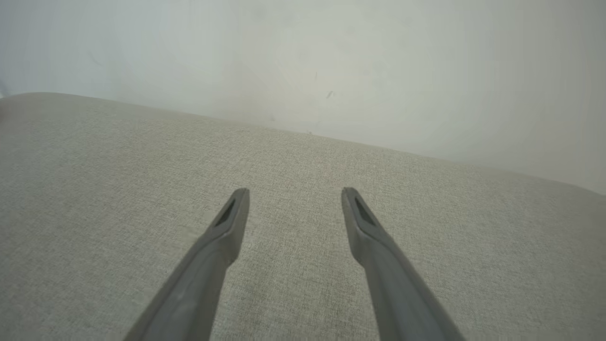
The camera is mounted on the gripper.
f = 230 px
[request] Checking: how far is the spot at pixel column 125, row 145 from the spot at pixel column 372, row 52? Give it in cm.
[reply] 36.4 centimetres
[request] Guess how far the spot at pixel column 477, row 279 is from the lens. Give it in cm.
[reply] 16.2 centimetres
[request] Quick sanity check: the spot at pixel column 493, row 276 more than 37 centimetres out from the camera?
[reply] Nope
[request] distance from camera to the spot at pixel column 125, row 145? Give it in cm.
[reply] 25.7 centimetres
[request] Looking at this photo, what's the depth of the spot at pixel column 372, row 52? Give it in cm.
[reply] 36.6 centimetres
